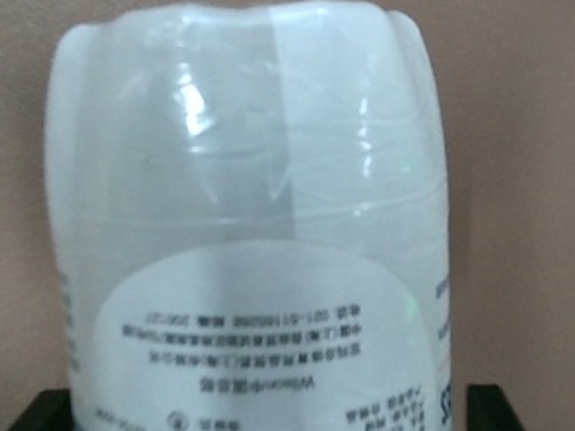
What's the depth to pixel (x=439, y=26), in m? 0.17 metres
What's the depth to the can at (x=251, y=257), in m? 0.10 metres
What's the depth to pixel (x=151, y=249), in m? 0.11 metres
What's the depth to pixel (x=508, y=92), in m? 0.17 metres
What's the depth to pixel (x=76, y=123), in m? 0.11 metres
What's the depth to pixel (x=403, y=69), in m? 0.11 metres
